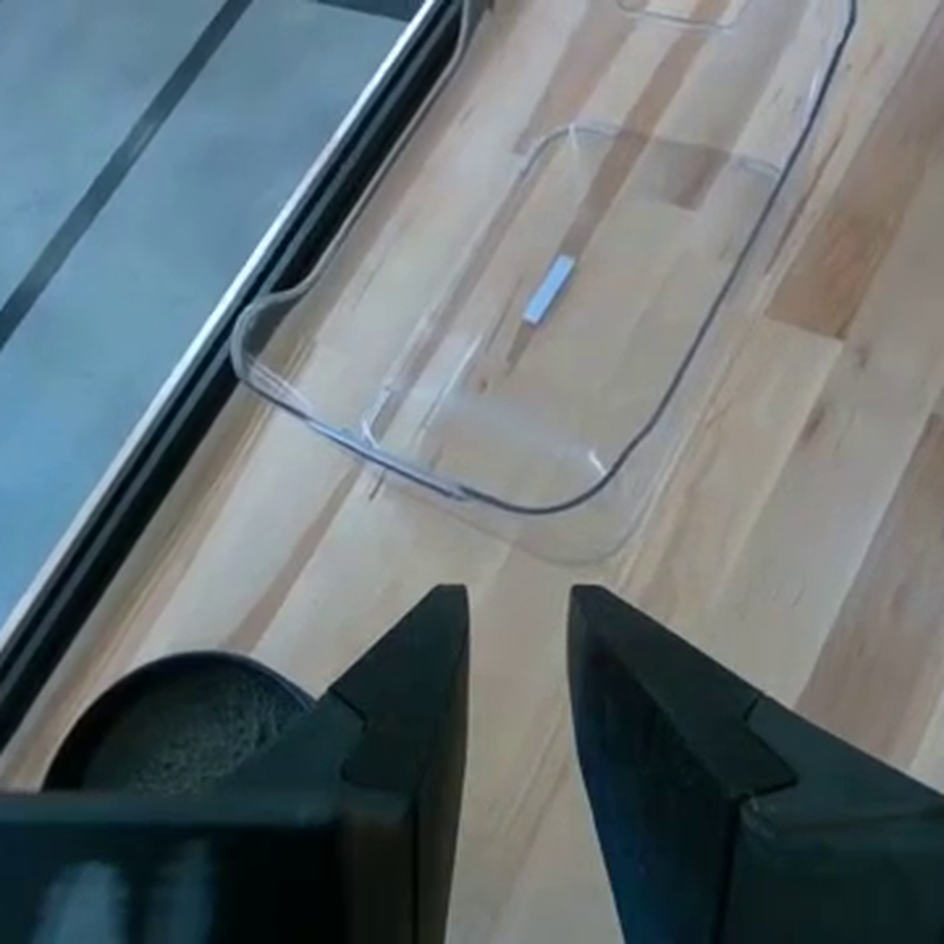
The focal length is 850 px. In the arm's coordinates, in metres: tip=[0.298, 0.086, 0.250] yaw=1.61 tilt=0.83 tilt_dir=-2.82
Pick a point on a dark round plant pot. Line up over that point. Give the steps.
Dark round plant pot: at (171, 735)
Spot straight below the gripper: (667, 798)
Offset right in the image ~ -0.169 m
Offset up in the image ~ 0.019 m
Image right, in the arm's axes = (cos(yaw), sin(yaw)) = (cos(1.61), sin(1.61)) = (-0.039, 0.999)
Image up, in the arm's axes = (-sin(yaw), cos(yaw)) = (-0.999, -0.039)
Move = offset right * image right + offset up * image up = -0.169 * (-0.039, 0.999) + 0.019 * (-0.999, -0.039) = (-0.012, -0.170) m
Target = tip + move = (0.298, 0.086) + (-0.012, -0.170) = (0.286, -0.084) m
Length of the move = sqrt((-0.012)**2 + (-0.170)**2) = 0.170 m
Lined up before the move (within 0.02 m)? 0.170 >= 0.02, so no
